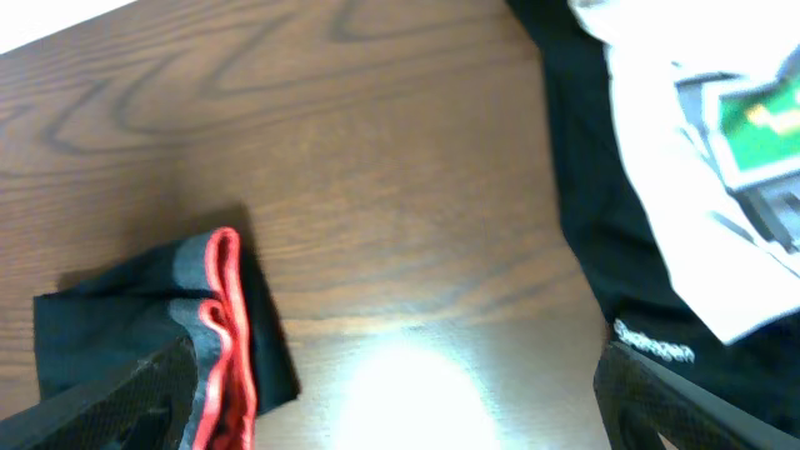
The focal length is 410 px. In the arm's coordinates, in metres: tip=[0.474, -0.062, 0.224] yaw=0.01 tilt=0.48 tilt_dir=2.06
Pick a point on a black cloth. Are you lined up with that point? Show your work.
Black cloth: at (748, 370)
Spot straight below the gripper: (467, 265)
Gap right in the image ~ 0.177 m
Gap up in the image ~ -0.059 m
Image right, in the arm's axes = (cos(yaw), sin(yaw)) = (cos(0.01), sin(0.01)) = (1.000, 0.010)
Image up, in the arm's axes = (-sin(yaw), cos(yaw)) = (-0.010, 1.000)
Move = gap right * image right + gap up * image up = 0.177 * (1.000, 0.010) + (-0.059) * (-0.010, 1.000) = (0.178, -0.057) m
Goal = tip + move = (0.474, -0.062) + (0.178, -0.057) = (0.652, -0.119) m
Length of the move = sqrt(0.178**2 + (-0.057)**2) = 0.187 m
Lined up (within 0.02 m)? 0.187 >= 0.02, so no
